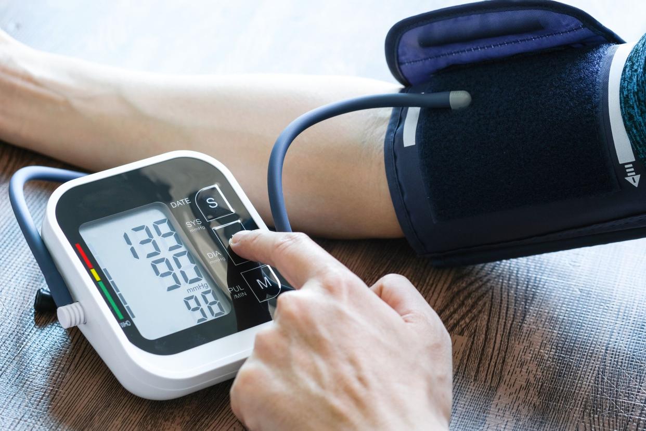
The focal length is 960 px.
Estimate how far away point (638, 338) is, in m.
0.560
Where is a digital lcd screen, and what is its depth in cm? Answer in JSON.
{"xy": [154, 270], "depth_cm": 53.0}
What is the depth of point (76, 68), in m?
0.676
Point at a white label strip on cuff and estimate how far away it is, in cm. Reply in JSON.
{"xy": [616, 106], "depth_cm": 53.5}
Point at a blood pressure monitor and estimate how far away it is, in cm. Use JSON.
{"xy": [162, 271], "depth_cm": 53.1}
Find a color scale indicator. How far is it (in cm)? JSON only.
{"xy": [99, 281], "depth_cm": 51.1}
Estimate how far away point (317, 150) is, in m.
0.613
